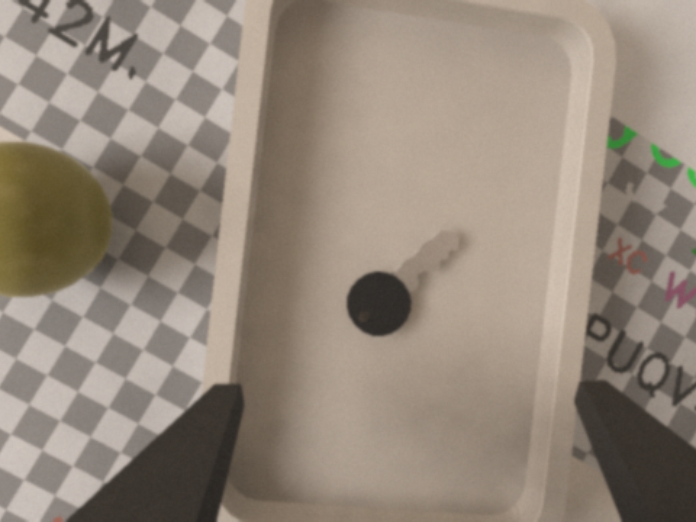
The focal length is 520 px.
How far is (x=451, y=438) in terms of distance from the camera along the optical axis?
0.571ft

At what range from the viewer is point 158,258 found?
0.565 feet

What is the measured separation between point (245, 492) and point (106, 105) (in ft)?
0.43

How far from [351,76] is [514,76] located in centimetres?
5.5

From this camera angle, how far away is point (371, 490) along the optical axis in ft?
0.57

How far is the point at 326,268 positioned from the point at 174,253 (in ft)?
0.16

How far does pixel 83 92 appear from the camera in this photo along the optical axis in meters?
0.17

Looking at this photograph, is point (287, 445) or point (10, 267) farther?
point (287, 445)

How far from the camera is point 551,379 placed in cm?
16.4

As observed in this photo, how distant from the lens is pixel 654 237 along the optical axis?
0.18 metres

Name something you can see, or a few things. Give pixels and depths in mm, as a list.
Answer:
- ball [18, 219]: 130 mm
- tray [358, 197]: 172 mm
- key [395, 287]: 169 mm

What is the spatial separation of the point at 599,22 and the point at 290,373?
149 mm

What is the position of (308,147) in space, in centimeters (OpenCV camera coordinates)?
(-1.3, -3.7, 17.1)

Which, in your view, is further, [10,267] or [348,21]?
[348,21]

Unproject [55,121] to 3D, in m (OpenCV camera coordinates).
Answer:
(-0.092, -0.044, 0.170)

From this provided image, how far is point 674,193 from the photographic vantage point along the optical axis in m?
0.18

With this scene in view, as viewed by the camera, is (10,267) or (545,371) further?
(545,371)

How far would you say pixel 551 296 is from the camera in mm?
171
